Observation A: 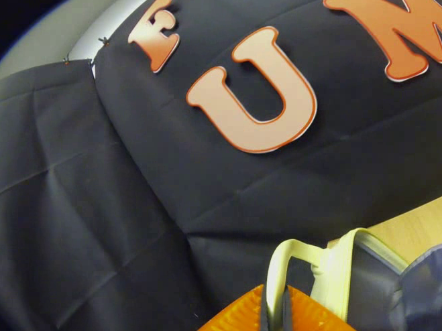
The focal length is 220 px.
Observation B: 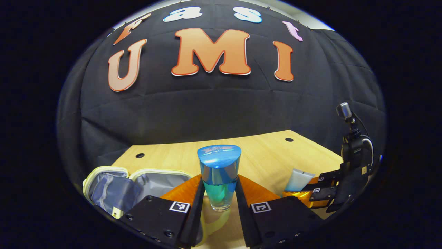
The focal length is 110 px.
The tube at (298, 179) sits 0.185 m from the camera.
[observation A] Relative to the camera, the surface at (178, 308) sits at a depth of 0.530 m.
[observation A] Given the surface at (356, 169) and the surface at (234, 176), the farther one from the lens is the surface at (234, 176).
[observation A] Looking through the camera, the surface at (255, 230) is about 0.661 m away.
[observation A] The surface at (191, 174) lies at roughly 0.675 m from the camera.
